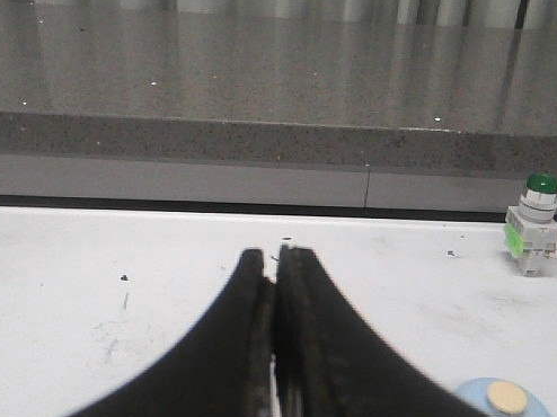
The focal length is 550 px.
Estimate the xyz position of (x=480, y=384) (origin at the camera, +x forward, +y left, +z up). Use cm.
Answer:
(31.2, -11.0, -9.5)

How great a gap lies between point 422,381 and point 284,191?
0.47m

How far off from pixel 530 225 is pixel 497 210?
109 millimetres

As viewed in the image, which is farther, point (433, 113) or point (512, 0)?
point (512, 0)

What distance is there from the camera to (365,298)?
43.4 cm

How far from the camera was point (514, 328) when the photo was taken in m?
0.41

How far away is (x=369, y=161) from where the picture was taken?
20.32 inches

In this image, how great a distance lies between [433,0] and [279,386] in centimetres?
112.2

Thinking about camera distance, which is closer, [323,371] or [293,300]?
[323,371]

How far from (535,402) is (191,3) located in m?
0.95

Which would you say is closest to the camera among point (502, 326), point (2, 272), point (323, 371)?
point (323, 371)

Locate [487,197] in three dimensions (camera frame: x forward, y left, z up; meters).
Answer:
(0.548, -0.206, 0.011)

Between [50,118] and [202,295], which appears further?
[50,118]

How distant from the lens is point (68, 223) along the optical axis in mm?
509

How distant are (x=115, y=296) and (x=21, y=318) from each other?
0.06 m

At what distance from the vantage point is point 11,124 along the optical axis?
0.50 meters

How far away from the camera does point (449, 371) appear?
14.57 inches

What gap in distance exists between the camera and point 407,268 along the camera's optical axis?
47.2 centimetres

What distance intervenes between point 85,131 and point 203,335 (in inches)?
17.95

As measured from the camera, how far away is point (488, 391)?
0.985ft

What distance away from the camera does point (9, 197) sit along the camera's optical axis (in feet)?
1.78

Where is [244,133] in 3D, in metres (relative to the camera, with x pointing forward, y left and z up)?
(0.503, 0.032, 0.069)

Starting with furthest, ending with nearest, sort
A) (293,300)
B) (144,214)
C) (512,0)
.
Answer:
(512,0) > (144,214) > (293,300)
